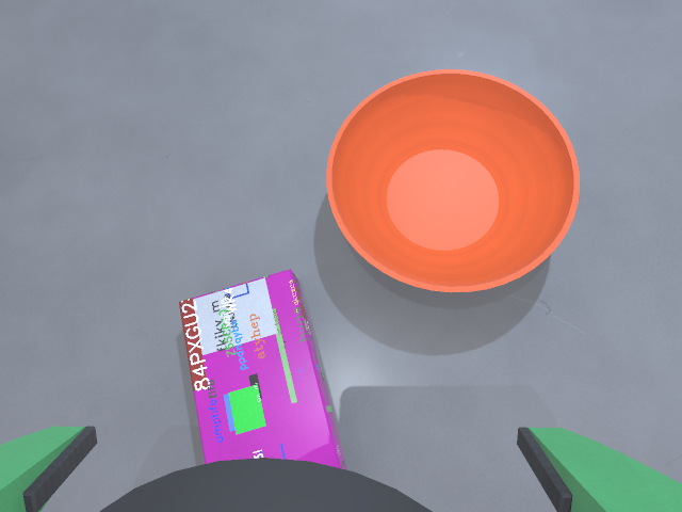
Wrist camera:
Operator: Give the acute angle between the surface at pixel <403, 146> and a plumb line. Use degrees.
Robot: 53 degrees.
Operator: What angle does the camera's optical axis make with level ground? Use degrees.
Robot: 71 degrees.
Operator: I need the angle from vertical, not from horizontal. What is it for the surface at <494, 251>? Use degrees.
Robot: 51 degrees.
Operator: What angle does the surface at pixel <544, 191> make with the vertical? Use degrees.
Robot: 44 degrees.
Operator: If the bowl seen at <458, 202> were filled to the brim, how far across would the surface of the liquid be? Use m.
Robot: 0.086 m.
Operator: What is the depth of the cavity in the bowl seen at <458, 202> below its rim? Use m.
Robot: 0.023 m.
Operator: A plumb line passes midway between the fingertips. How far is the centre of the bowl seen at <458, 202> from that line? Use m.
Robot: 0.099 m.
